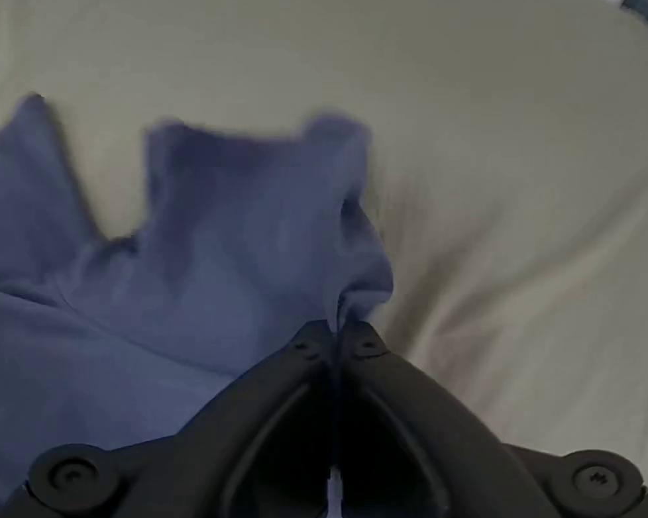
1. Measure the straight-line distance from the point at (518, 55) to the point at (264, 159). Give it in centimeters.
31.7
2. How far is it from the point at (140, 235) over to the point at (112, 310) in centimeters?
4.8
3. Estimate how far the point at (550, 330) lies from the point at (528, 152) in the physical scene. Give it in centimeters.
15.0
